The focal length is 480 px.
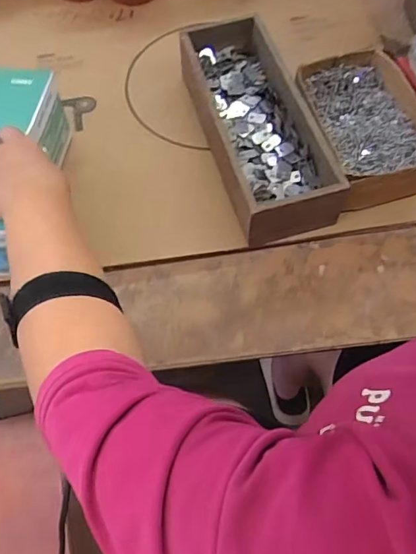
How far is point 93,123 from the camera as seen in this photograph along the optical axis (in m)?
0.611

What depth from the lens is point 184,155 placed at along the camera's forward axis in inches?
23.31

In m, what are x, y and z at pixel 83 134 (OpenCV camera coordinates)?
(-0.155, -0.176, 0.605)

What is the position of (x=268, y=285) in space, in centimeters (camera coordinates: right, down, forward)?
(6.3, 0.9, 51.3)

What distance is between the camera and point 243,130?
1.898 ft

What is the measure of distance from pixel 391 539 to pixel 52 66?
2.284ft

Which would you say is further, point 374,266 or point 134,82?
point 134,82

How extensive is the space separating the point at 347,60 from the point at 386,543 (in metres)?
0.585

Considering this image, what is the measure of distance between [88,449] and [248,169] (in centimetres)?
39.8

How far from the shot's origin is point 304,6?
2.356 feet

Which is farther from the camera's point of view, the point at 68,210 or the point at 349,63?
the point at 349,63

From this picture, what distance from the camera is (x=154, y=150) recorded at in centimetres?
58.9

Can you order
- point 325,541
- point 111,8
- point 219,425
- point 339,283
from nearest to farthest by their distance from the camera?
point 325,541 → point 219,425 → point 339,283 → point 111,8

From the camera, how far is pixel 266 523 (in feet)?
0.483

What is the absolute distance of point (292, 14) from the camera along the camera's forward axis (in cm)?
70.4

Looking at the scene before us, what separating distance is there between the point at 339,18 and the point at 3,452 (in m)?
0.754

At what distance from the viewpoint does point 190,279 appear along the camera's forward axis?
1.711ft

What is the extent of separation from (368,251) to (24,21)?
58.8 cm

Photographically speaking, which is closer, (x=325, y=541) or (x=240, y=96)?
(x=325, y=541)

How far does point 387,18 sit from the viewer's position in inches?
28.64

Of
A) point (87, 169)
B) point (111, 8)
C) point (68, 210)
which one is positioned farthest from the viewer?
point (111, 8)

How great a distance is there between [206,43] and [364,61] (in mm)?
191

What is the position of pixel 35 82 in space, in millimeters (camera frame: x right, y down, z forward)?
(-183, -205, 517)
